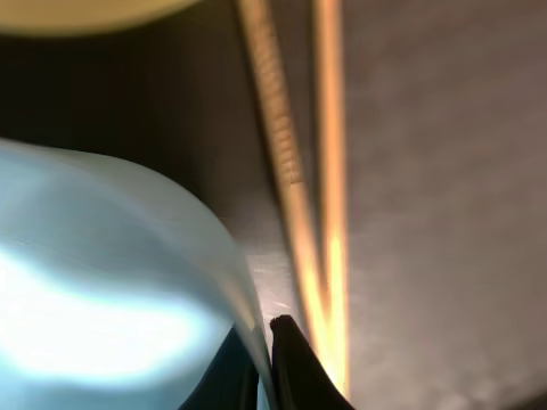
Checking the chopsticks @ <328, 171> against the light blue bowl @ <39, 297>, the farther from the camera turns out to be the chopsticks.
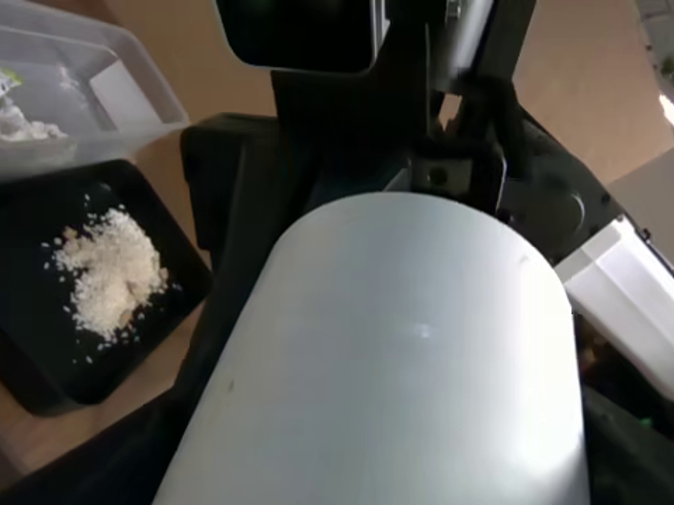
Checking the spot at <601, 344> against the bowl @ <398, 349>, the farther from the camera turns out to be the spot at <601, 344>.
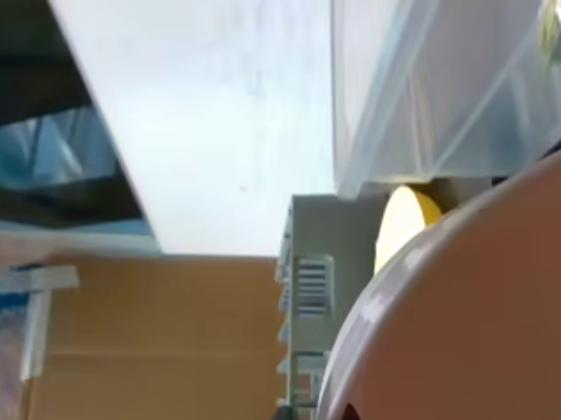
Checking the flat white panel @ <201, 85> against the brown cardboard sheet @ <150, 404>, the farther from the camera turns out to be the brown cardboard sheet.
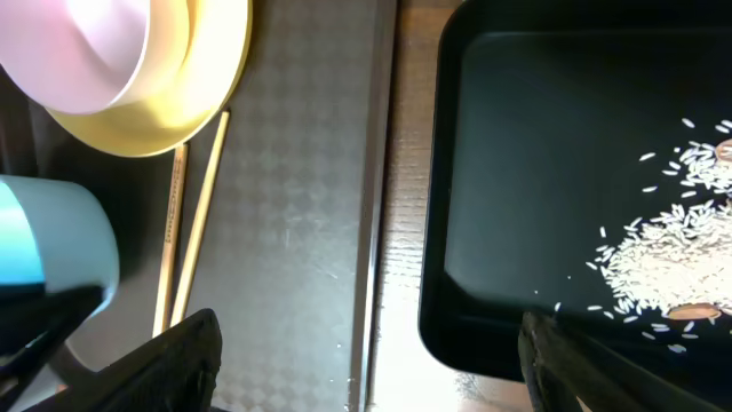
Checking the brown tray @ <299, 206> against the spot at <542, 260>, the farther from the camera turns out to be the brown tray @ <299, 206>.
